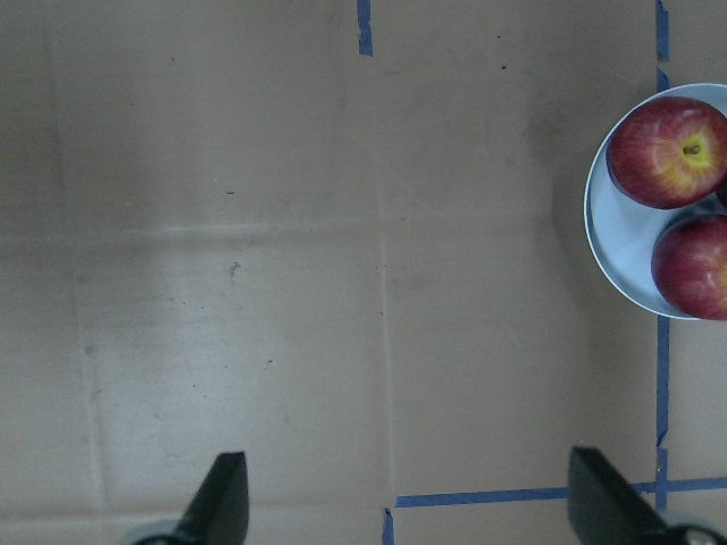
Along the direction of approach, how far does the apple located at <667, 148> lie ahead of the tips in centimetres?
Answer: 20.3 cm
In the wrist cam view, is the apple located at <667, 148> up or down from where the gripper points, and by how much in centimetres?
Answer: 12.4 cm up
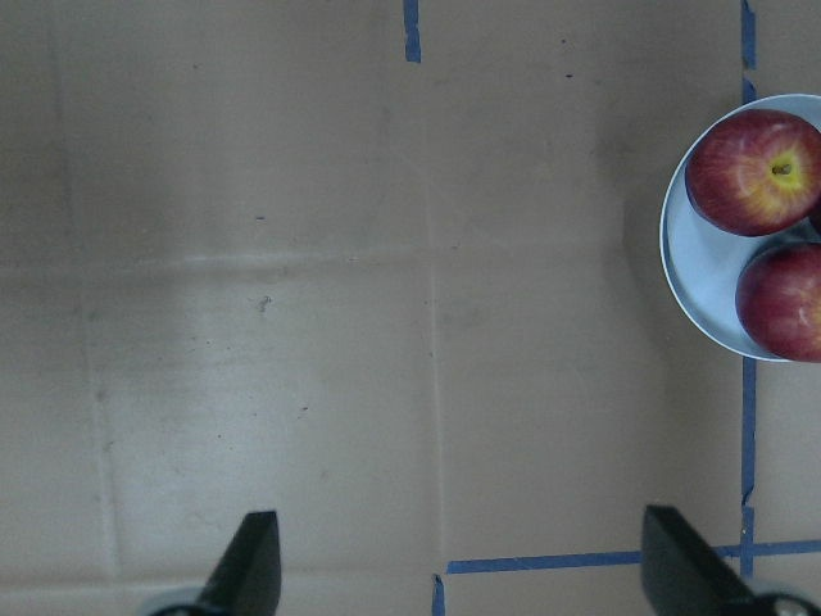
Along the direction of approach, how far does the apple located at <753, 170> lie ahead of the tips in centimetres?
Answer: 20.3 cm
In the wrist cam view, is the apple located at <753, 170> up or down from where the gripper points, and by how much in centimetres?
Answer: 12.2 cm up
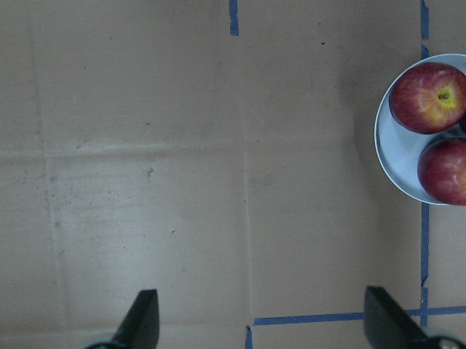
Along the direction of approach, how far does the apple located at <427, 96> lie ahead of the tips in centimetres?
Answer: 20.3 cm
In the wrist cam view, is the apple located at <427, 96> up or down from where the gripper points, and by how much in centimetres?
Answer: 12.2 cm up
